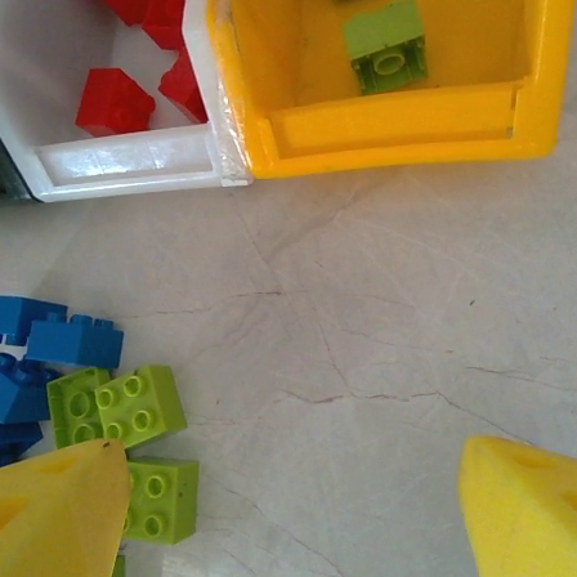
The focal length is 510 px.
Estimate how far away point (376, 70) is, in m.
0.221
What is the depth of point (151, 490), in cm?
21.5
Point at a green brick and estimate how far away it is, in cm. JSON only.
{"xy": [162, 513], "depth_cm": 21.4}
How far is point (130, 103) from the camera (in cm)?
26.1
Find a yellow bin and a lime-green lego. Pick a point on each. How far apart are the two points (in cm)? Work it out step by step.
Yellow bin: pixel (497, 21), depth ≈ 22.5 cm
Lime-green lego: pixel (385, 39), depth ≈ 20.7 cm
Offset across the image ≈ 5.7 cm
Depth offset = 22.5 - 20.7 = 1.8 cm
Total distance = √(offset across the image² + depth offset²) = √(5.7² + 1.8²) = 6.0 cm
